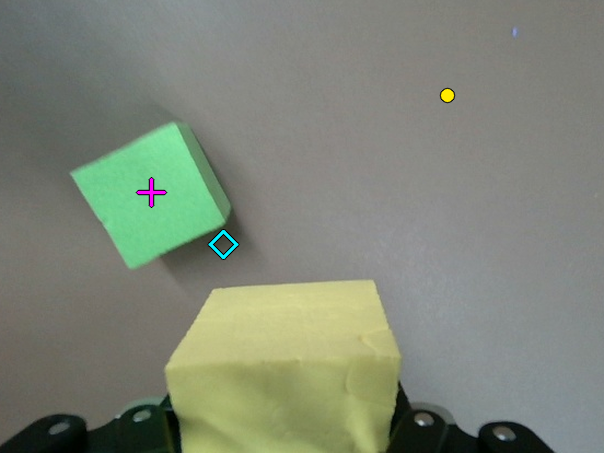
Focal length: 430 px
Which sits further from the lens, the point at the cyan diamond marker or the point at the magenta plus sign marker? the point at the cyan diamond marker
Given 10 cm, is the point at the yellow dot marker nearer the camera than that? no
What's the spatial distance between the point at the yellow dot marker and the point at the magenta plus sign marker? ~20.7 cm
